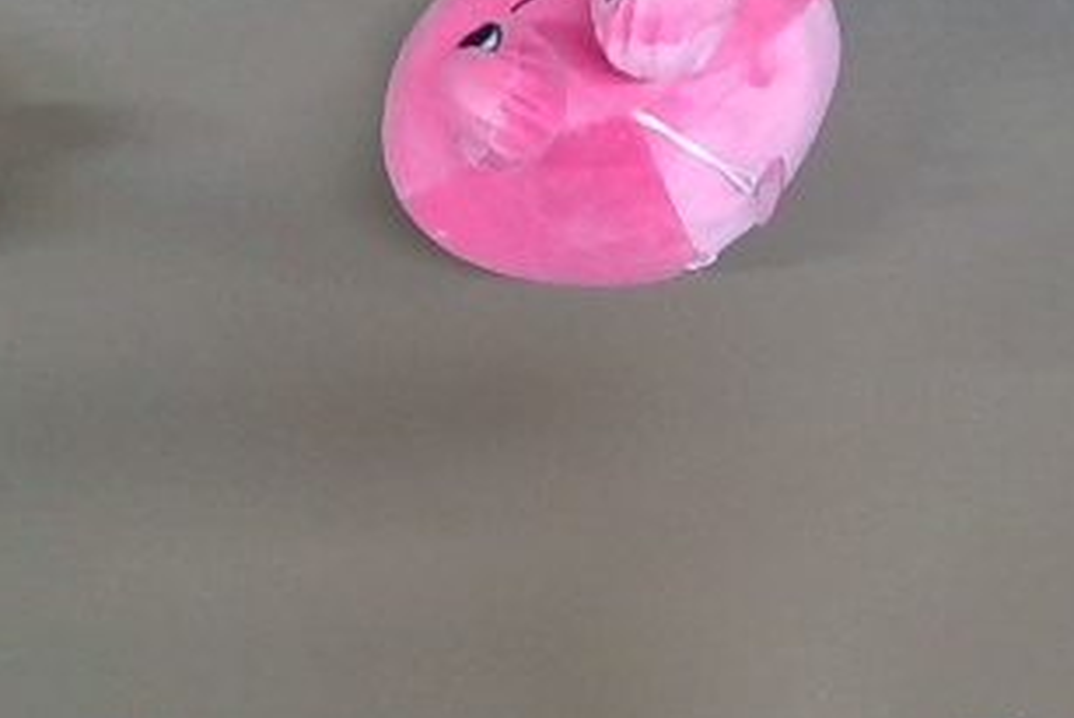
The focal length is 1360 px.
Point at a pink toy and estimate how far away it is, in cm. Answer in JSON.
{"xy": [610, 96], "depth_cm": 47.9}
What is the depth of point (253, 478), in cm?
68.5
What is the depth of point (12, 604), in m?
0.706
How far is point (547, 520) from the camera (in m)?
0.684
